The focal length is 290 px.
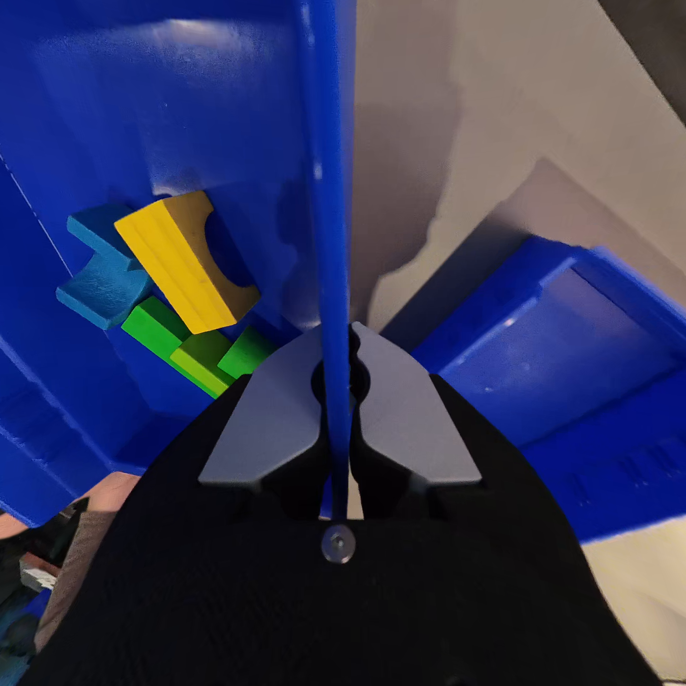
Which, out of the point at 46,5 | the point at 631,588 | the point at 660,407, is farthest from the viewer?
the point at 631,588

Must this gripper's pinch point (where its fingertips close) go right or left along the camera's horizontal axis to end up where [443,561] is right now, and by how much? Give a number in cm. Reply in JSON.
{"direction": "right", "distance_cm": 1.8}

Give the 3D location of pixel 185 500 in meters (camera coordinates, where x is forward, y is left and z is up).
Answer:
(0.061, 0.033, -0.033)

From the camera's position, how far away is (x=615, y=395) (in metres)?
0.281

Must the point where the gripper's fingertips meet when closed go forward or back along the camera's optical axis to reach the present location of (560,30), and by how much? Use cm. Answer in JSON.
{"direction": "forward", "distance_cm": 2.7}

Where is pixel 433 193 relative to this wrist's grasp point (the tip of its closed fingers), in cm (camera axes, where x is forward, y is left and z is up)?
(8.5, -7.4, 11.3)

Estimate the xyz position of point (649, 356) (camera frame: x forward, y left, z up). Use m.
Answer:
(0.255, -0.271, -0.012)

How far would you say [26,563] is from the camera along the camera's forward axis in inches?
51.86

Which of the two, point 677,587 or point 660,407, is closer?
point 660,407

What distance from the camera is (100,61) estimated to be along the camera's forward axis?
11.7cm

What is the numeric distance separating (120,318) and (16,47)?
118mm

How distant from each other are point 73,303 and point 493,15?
11.60 inches

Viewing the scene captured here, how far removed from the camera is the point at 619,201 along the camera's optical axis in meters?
0.206

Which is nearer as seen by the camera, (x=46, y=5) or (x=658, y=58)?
(x=46, y=5)

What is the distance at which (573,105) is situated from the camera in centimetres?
18.6

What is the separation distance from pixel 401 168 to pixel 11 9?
0.688 feet

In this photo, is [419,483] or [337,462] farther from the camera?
[337,462]

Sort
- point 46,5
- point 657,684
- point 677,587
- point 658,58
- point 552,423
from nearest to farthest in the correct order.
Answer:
point 657,684, point 46,5, point 658,58, point 552,423, point 677,587

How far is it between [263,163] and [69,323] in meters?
0.173

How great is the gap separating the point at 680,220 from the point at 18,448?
1.524ft

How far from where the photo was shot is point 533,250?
20.4cm

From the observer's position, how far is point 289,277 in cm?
15.1

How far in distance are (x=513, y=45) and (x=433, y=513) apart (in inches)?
10.44

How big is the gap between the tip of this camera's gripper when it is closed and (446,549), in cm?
10.6

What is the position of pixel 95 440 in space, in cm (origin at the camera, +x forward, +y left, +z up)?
(21.4, 18.4, -7.2)

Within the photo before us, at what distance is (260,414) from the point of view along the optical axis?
81mm

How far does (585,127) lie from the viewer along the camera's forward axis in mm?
190
